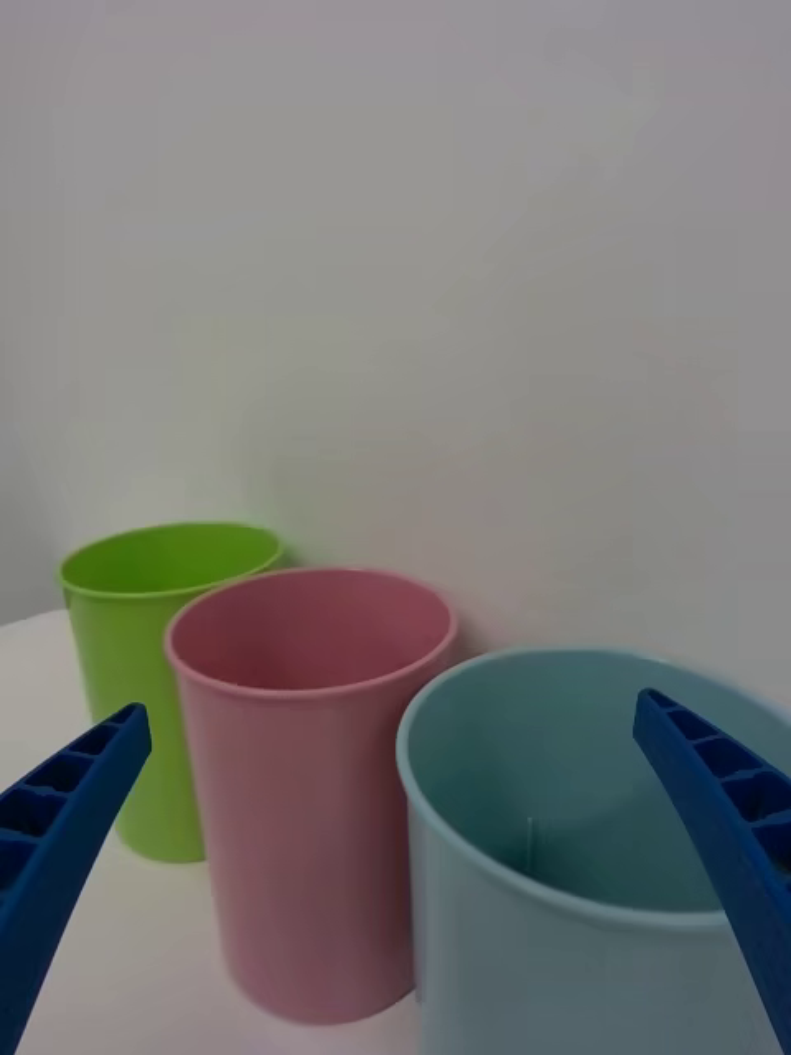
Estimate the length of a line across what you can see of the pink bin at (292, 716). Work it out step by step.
Actual size ~ 26.8 cm
Edges: (311, 569), (311, 1022)
Apparent size = 1022 - 569 = 453 px
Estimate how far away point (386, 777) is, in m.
0.327
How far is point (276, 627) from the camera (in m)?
0.445
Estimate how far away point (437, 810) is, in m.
0.316
